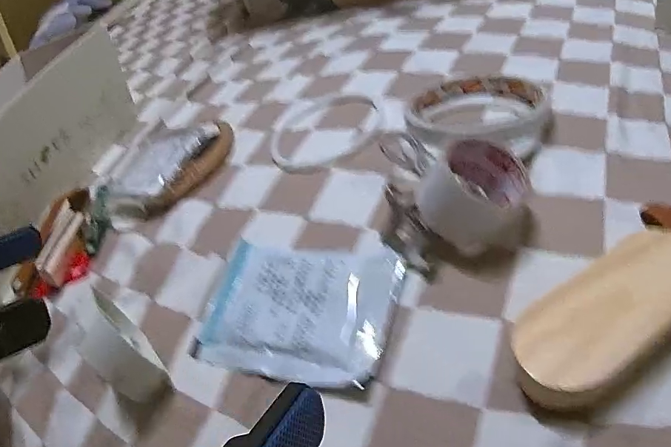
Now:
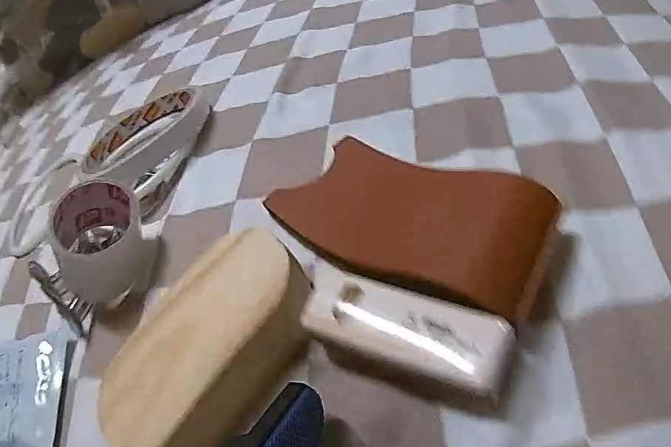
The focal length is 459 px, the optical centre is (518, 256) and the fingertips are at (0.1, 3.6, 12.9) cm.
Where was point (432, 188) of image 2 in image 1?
out of view
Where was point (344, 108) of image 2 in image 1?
out of view
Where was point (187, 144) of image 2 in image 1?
[540, 132]
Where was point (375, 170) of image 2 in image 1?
out of view
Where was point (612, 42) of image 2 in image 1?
out of view
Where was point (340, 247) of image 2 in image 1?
out of view
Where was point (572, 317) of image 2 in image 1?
out of view
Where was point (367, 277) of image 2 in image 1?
out of view
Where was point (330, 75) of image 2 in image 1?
[658, 114]
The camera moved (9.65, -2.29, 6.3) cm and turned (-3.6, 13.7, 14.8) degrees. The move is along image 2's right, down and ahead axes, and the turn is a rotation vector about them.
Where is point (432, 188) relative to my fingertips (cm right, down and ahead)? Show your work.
In image 1: out of view, so can't triangulate
Depth by eye: about 14.4 cm
Right of the camera = (x - centre x) * depth / focal length = (432 - 518) * 14.4 / 459 = -2.7 cm
Down from the camera = (y - centre y) * depth / focal length = (188 - 256) * 14.4 / 459 = -2.1 cm
From the fingertips = (right, down, depth) - fingertips = (-2.7, -2.1, 14.4) - (0.1, 3.6, 12.9) = (-2.8, -5.7, 1.5) cm
Is that point where the fingertips would close? no
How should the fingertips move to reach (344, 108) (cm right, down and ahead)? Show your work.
In image 1: out of view, so can't triangulate
Depth by eye: about 20.0 cm
Right of the camera: about -8.3 cm
Down from the camera: about -7.1 cm
From the fingertips = (right, down, depth) - fingertips = (-8.3, -7.1, 20.0) - (0.1, 3.6, 12.9) = (-8.4, -10.7, 7.1) cm
Is that point where the fingertips would close? no
